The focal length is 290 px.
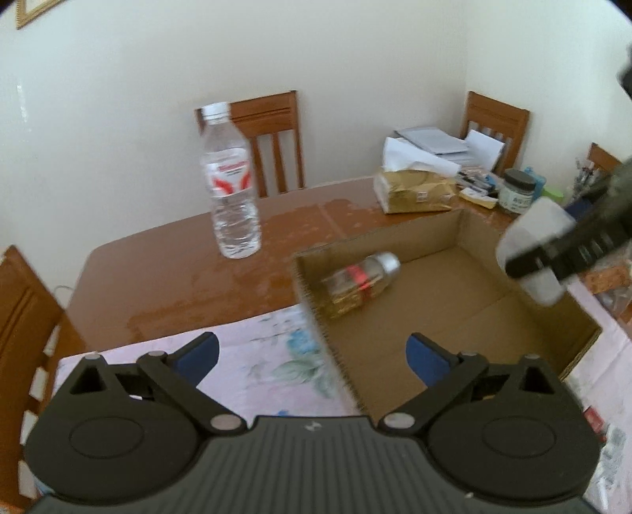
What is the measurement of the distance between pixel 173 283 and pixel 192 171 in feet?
2.745

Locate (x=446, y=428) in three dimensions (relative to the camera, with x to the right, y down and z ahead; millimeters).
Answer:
(30, 36, 54)

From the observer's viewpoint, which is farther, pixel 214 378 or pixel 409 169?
pixel 409 169

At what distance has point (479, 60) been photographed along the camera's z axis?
39.81 inches

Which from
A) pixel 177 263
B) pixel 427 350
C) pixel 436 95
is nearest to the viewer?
pixel 427 350

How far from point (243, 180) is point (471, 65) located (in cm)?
146.0

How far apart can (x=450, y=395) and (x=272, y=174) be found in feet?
3.834

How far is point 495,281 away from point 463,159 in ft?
3.062

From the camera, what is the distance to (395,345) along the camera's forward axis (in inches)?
11.01

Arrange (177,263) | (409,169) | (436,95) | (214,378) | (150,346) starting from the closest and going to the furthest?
(214,378) < (150,346) < (177,263) < (409,169) < (436,95)

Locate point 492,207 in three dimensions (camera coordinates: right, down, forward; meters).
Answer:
(0.353, -0.114, 0.494)

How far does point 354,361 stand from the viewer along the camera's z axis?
0.269 meters

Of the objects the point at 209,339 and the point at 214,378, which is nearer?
the point at 209,339

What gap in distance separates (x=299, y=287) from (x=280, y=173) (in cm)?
94.4

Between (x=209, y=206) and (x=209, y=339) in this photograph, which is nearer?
(x=209, y=339)

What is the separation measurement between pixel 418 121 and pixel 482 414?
1485 mm

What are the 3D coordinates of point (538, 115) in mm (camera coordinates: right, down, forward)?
(953, -633, 844)

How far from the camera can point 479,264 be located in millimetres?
358

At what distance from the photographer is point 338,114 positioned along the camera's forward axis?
112.9cm

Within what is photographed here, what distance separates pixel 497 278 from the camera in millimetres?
330

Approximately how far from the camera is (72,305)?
0.366 metres

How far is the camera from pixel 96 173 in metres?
0.910

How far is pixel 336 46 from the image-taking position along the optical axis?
0.942 metres
